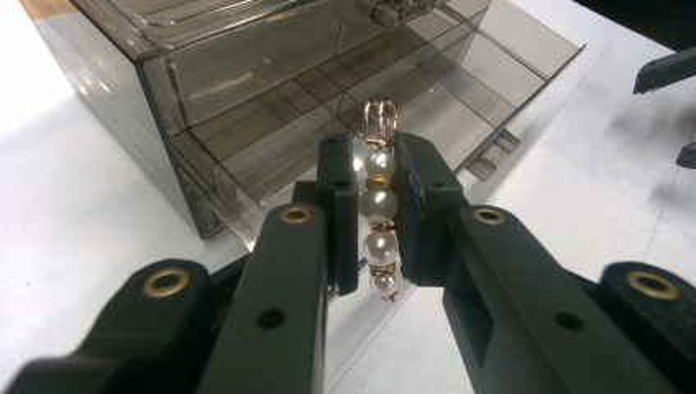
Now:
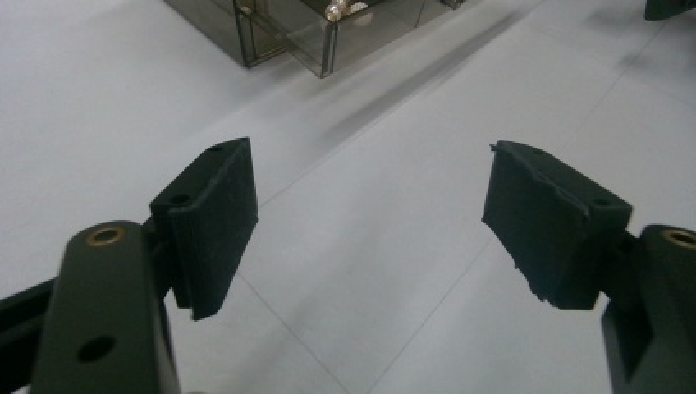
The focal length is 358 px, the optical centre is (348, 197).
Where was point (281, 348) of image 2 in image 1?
out of view
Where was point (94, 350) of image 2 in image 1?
on the gripper
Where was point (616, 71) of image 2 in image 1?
[650, 216]
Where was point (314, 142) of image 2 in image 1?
hidden
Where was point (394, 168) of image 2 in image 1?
out of view
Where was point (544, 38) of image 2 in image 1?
[567, 166]
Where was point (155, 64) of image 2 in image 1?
[71, 232]
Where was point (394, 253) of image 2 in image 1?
out of view
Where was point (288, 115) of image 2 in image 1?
hidden
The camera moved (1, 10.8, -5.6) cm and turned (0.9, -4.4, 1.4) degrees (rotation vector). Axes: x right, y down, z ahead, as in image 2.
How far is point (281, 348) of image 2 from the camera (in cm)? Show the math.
In image 1: out of view, so can't triangulate
Estimated depth ≈ 14.0 cm
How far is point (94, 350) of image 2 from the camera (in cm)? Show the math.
In image 1: it moves with the camera, so can't triangulate
Estimated depth ≈ 5.1 cm
